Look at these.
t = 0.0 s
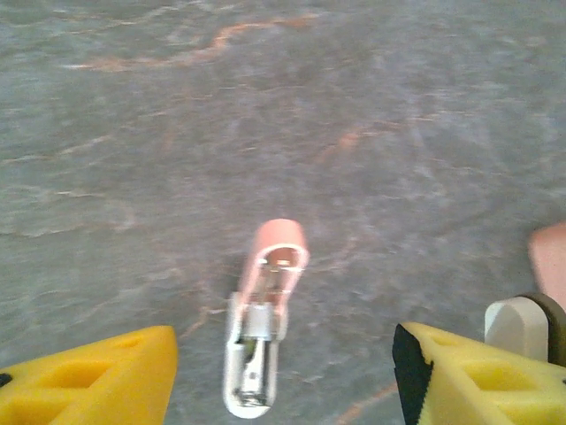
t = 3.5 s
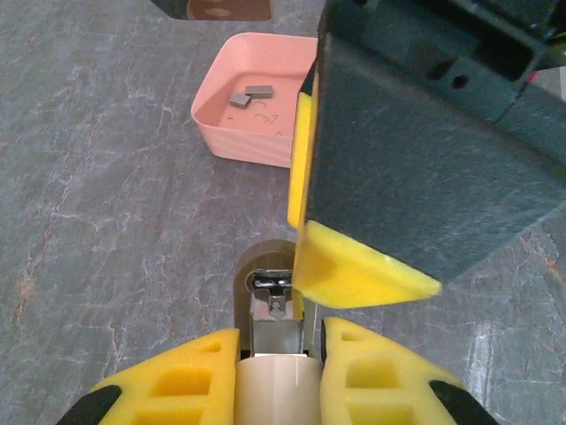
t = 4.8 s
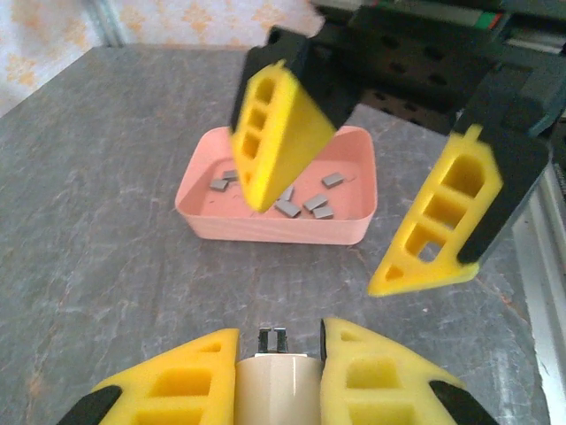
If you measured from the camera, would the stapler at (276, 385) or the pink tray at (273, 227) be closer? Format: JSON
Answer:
{"estimate": "stapler"}
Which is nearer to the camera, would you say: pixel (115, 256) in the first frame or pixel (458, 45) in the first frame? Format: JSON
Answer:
{"estimate": "pixel (115, 256) in the first frame"}
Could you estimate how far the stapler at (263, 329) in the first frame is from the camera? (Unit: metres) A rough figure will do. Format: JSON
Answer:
{"estimate_m": 0.19}
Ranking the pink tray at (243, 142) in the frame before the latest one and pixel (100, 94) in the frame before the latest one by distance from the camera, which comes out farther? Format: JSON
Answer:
{"estimate": "pixel (100, 94) in the frame before the latest one"}
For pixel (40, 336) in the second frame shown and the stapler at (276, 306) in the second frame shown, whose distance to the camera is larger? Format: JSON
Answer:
{"estimate": "pixel (40, 336) in the second frame shown"}
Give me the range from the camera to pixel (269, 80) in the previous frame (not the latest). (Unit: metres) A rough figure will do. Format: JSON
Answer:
{"estimate_m": 0.36}
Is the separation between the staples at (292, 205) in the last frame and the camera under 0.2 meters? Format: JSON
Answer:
{"estimate": false}
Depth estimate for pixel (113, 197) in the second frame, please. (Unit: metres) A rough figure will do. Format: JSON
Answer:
{"estimate_m": 0.29}
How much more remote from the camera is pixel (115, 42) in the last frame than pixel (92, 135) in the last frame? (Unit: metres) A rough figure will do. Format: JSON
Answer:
{"estimate_m": 0.22}
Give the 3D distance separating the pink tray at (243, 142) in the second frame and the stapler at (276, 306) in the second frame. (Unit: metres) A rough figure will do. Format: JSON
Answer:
{"estimate_m": 0.20}
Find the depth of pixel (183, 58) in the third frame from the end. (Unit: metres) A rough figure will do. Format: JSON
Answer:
{"estimate_m": 0.23}
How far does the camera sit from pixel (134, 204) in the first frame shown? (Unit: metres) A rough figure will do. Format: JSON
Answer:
{"estimate_m": 0.20}
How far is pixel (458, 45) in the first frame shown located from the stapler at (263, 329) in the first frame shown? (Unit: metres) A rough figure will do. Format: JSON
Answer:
{"estimate_m": 0.30}
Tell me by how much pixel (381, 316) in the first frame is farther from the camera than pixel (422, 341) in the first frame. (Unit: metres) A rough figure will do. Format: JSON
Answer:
{"estimate_m": 0.15}
